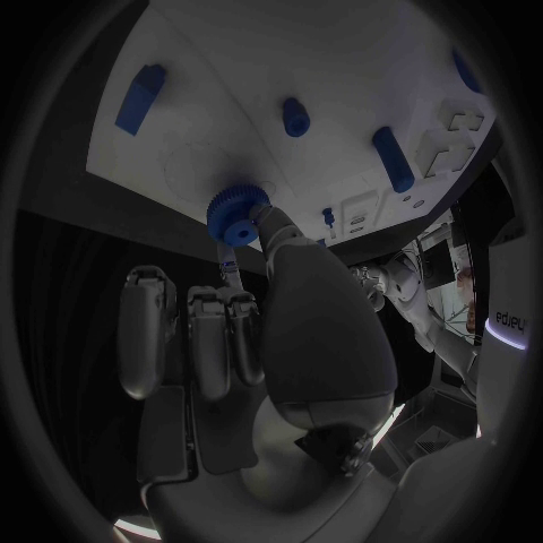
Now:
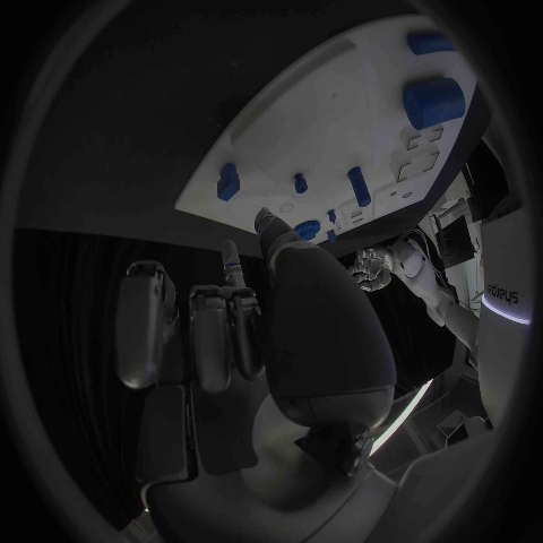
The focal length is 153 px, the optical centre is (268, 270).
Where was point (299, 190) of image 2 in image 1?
[294, 131]
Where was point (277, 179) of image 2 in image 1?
[251, 107]
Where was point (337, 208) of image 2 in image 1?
[337, 206]
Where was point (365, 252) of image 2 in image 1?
[359, 270]
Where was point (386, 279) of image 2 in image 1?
[379, 303]
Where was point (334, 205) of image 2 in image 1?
[334, 200]
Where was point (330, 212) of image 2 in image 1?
[327, 211]
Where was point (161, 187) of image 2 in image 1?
[71, 131]
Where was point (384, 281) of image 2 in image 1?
[377, 304]
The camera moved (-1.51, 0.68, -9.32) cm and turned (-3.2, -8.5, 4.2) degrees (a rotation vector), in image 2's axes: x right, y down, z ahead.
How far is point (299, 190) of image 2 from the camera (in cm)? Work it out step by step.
In image 1: (294, 131)
Lens distortion: too large to triangulate
Estimated depth ≈ 15.3 cm
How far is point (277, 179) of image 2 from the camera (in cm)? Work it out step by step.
In image 1: (251, 107)
Lens distortion: too large to triangulate
Estimated depth ≈ 15.3 cm
